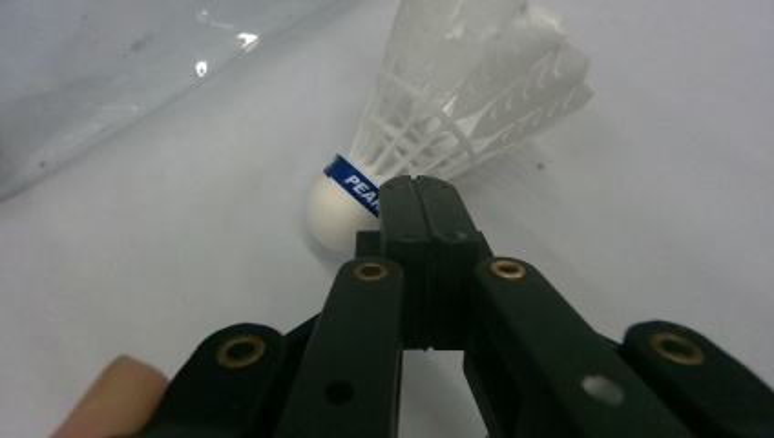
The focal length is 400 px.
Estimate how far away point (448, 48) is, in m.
0.106
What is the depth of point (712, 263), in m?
0.117
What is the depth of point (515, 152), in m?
0.136
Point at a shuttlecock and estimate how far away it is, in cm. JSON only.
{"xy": [482, 73], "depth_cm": 10.7}
